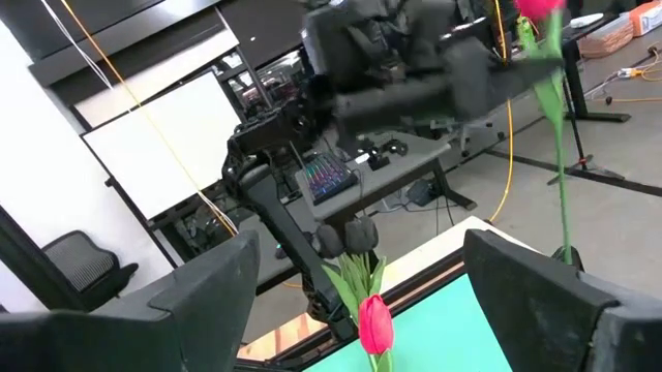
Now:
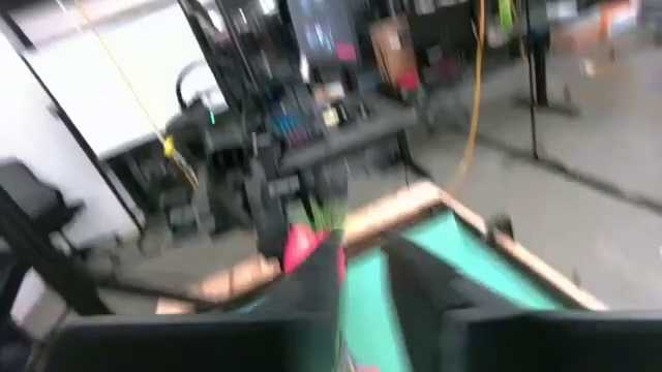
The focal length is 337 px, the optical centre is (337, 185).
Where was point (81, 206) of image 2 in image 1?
[134, 268]
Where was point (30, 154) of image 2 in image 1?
[90, 224]
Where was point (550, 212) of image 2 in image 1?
[614, 228]
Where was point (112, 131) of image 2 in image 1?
[158, 195]
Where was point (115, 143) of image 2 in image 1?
[162, 205]
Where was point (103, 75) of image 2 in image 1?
[149, 145]
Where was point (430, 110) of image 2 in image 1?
[462, 136]
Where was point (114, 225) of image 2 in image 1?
hidden
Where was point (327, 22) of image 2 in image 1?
hidden
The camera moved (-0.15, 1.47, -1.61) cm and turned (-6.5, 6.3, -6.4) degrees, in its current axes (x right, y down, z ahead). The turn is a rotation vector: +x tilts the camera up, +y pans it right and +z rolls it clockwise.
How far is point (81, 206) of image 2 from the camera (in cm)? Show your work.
Same point in image 1: (134, 268)
Lens distortion: small
With the camera's turn undone = (134, 268) rotated by (6.5, -6.3, 6.4) degrees = (78, 207)
Parallax in x = 78 - 81 = -3 px, too small to triangulate
Depth ~ 292.2 cm
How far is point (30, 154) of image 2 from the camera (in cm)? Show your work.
Same point in image 1: (90, 224)
Lens distortion: small
With the camera's turn undone = (90, 224) rotated by (6.5, -6.3, 6.4) degrees = (28, 155)
Parallax in x = 28 - 30 = -2 px, too small to triangulate
Depth ~ 272.9 cm
